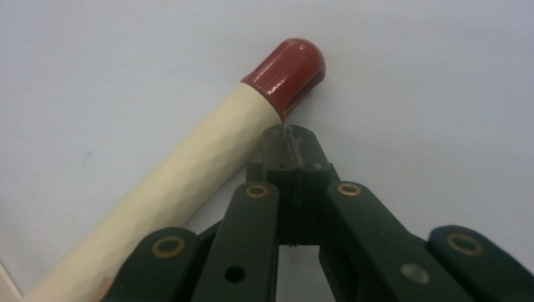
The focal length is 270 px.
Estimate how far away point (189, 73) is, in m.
0.131
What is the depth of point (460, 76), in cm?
12.0
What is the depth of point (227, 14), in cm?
14.1
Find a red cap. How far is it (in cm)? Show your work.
Location: (286, 72)
Edge pixels: (264, 97), (315, 46)
Span in pixels = √((315 - 264)² + (97 - 46)²) = 72 px
True span ≈ 3.0 cm
Depth = focal length × true span / span in pixels = 270 × 3.0 / 72 = 11.2 cm
